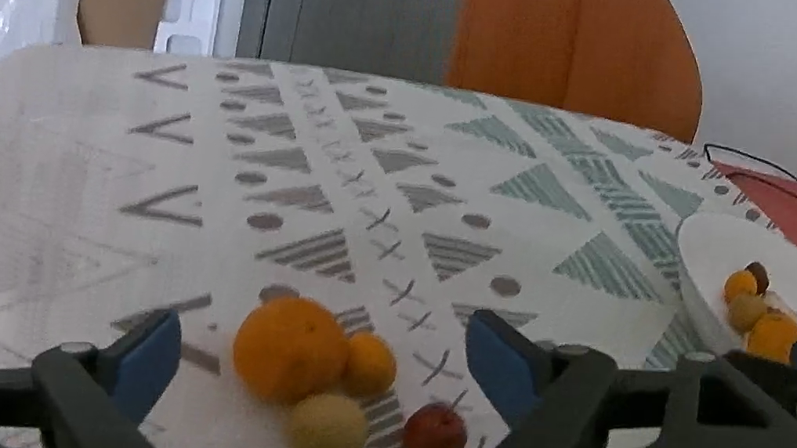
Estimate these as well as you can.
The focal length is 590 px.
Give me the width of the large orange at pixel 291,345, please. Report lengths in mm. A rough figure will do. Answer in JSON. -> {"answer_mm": 42}
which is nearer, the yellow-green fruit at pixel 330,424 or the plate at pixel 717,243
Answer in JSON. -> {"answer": "yellow-green fruit"}
